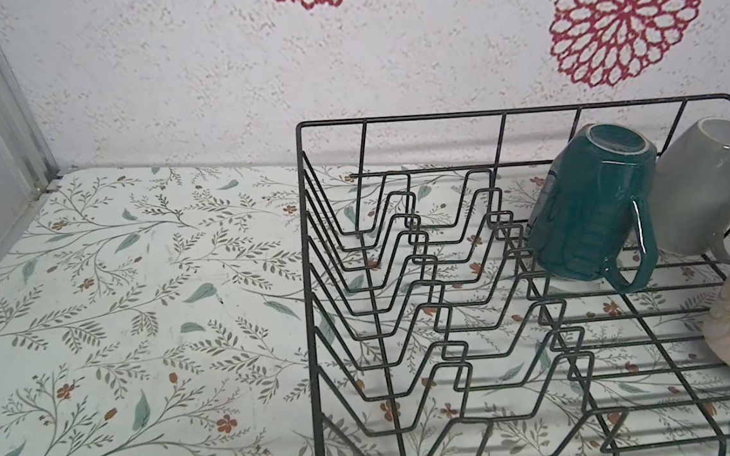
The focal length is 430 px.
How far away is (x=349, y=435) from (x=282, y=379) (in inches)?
2.75

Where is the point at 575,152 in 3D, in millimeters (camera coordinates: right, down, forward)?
(167, -56, 353)

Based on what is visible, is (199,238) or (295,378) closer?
(295,378)

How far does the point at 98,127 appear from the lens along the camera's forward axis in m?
0.543

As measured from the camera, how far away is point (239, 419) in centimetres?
31.6

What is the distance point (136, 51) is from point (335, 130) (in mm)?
238

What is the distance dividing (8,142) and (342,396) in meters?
0.504

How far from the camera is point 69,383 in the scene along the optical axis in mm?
334

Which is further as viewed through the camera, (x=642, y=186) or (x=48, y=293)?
(x=48, y=293)

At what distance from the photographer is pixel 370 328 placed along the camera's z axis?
0.377 metres

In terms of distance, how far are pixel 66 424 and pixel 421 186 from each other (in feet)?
1.328

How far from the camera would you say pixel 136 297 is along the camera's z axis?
397 millimetres

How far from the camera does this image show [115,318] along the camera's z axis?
1.247 feet

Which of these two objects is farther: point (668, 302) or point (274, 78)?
point (274, 78)

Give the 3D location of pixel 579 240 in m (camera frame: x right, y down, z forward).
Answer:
(0.183, 0.011, 0.375)

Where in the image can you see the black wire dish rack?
[504,119]

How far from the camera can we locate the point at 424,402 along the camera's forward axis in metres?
0.328

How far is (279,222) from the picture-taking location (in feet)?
1.557
